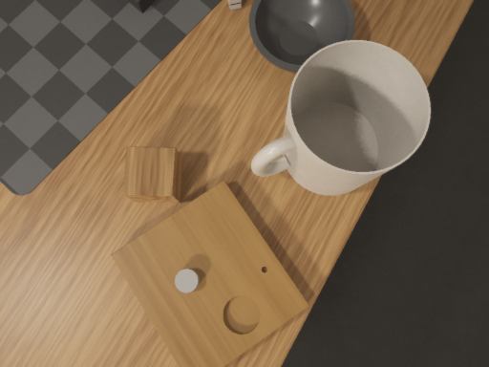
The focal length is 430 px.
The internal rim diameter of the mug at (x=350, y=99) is 0.081 meters.
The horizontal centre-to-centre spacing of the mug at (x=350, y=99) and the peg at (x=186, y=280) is 0.149 meters.
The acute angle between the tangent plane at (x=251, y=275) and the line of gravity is 90 deg.
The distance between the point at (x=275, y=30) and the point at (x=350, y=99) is 0.087 meters.
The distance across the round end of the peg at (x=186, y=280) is 0.016 meters.
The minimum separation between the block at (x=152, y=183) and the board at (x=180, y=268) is 0.007 meters.
